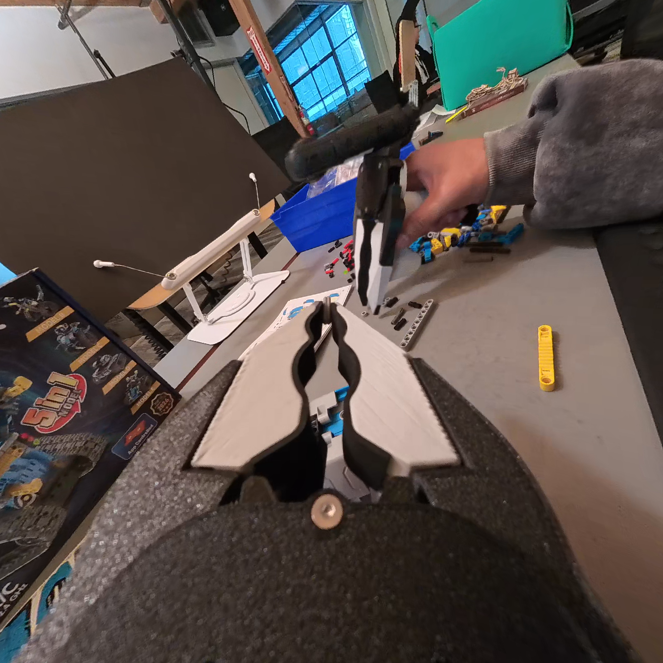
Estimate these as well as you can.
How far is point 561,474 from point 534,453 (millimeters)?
About 15 mm, straight-line.
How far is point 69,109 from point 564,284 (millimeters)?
About 667 mm, straight-line.
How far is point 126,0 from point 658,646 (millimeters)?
About 5893 mm, straight-line.
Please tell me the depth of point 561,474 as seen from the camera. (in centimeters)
15.0 cm.
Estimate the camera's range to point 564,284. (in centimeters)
Point 564,284 sits about 24.0 cm away.
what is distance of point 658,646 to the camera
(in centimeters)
About 10.2 cm.
